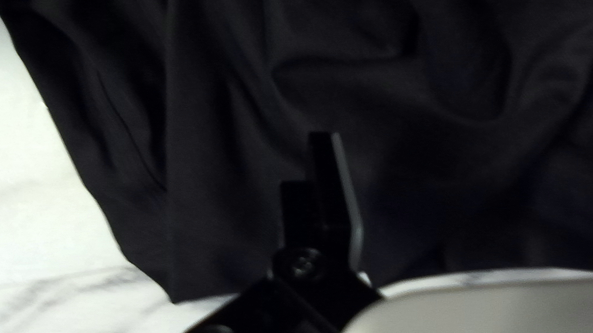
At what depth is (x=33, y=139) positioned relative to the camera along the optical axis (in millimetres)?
245

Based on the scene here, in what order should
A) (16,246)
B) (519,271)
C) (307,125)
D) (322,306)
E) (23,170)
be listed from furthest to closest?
(16,246) → (23,170) → (519,271) → (307,125) → (322,306)

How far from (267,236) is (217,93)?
6.0cm

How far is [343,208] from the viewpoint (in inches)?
4.62

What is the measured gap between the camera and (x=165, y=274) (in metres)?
0.263

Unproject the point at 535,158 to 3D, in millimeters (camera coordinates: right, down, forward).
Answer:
(79, -3, 207)

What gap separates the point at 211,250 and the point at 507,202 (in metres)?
0.110

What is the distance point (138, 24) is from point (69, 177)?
8.0cm

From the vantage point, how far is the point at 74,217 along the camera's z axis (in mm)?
261

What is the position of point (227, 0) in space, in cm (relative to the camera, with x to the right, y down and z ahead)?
(-2.3, -5.4, 19.5)

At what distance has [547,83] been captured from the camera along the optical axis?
0.188m

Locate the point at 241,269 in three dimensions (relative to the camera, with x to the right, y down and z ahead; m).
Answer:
(-0.022, 0.041, 0.242)

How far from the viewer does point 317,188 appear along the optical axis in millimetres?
125

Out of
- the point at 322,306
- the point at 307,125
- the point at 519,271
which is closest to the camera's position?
the point at 322,306

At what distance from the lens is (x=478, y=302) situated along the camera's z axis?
0.080m

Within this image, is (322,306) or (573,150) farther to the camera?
(573,150)

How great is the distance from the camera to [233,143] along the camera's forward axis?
0.223 meters

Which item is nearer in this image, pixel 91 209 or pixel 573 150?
pixel 573 150

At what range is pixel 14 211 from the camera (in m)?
0.263

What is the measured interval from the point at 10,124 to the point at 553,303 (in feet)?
0.735

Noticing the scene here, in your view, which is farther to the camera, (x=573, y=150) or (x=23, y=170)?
(x=23, y=170)
